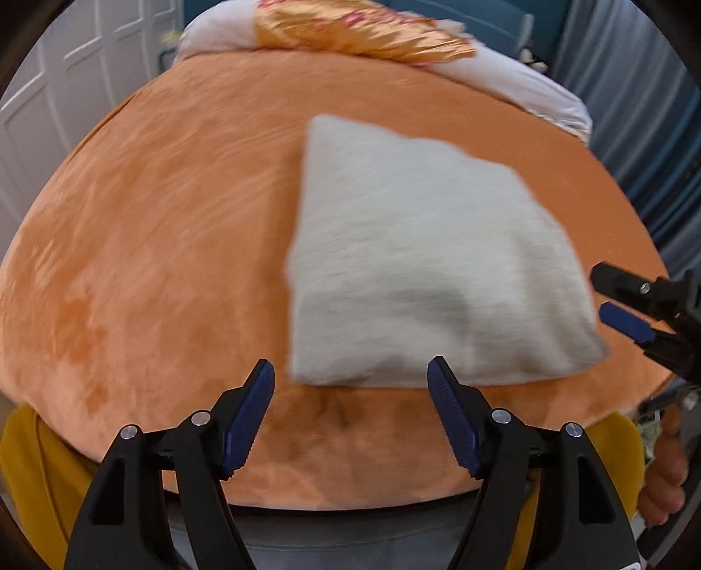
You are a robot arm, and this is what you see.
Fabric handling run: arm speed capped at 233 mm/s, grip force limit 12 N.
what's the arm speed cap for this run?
The arm speed is capped at 233 mm/s.
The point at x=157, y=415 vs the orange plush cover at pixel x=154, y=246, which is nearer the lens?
The point at x=157, y=415
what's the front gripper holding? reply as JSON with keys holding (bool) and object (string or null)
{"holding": false, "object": null}
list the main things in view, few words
pale grey cloth item, orange cover, shiny gold pillow, curtain, grippers, hand
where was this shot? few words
on a bed, in a bedroom
